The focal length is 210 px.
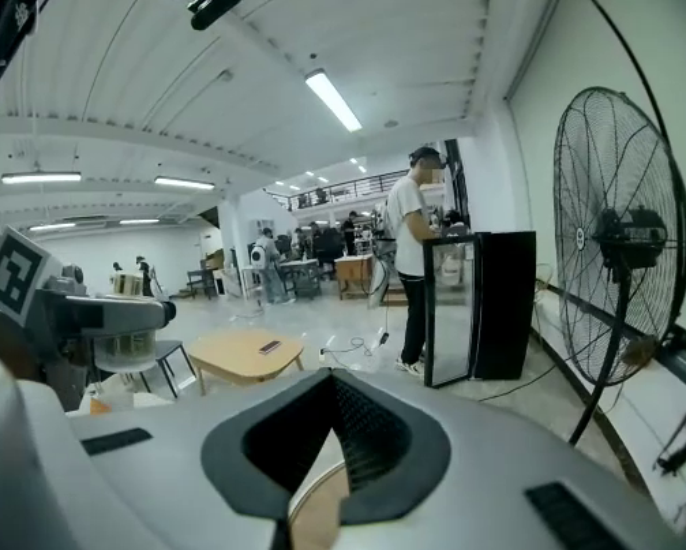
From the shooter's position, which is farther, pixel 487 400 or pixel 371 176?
pixel 371 176

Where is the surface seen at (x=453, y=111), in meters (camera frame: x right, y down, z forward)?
(1.717, -2.476, 2.418)

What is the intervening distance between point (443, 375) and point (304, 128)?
3.514 meters

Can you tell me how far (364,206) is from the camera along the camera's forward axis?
4.629 m

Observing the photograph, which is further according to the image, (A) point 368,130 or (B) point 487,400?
(A) point 368,130

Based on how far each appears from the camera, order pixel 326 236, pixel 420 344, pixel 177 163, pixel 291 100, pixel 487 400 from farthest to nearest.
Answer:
pixel 326 236
pixel 177 163
pixel 291 100
pixel 420 344
pixel 487 400

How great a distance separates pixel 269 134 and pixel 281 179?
1.428 metres

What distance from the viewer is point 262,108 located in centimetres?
201.5

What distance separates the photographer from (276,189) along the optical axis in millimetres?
4660

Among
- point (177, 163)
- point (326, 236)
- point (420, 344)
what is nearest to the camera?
point (420, 344)

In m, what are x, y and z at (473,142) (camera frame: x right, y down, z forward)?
(2.185, -2.158, 2.718)

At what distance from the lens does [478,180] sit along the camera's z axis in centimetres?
300.1

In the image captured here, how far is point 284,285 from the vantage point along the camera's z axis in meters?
4.259

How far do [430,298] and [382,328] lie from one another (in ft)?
4.643

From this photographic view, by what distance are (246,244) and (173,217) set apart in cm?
249.3

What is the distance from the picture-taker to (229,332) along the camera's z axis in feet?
5.271

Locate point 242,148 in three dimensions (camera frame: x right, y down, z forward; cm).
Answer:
(-167.7, -212.9, 287.5)

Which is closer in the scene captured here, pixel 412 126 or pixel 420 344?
pixel 420 344

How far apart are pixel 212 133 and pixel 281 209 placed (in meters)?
2.563

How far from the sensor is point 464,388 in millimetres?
1262

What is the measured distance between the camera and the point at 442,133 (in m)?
2.837

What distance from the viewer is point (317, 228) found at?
443.7 centimetres

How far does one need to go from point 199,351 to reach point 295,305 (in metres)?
2.570
